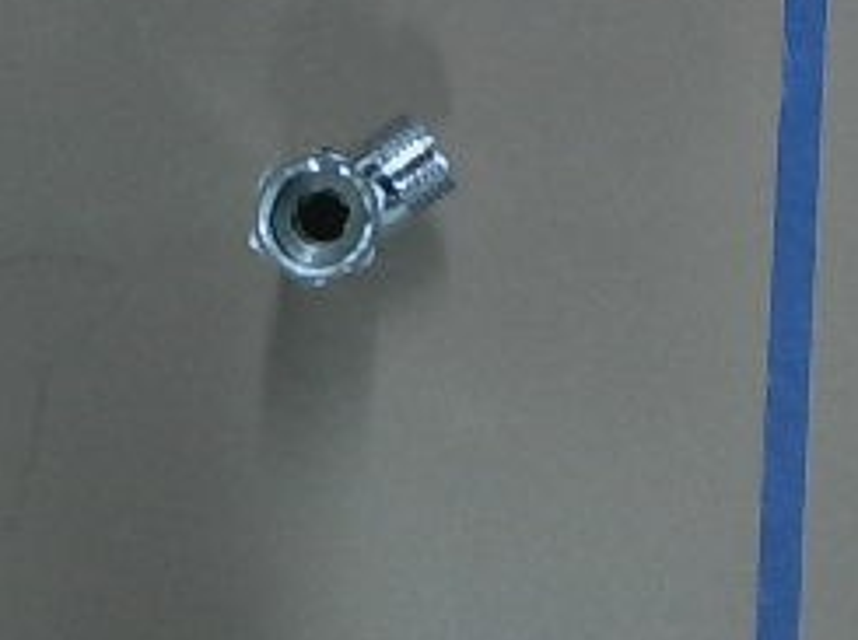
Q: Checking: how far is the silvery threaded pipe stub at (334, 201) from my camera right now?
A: 32.1 cm or so.
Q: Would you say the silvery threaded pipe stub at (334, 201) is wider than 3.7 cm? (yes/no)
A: no
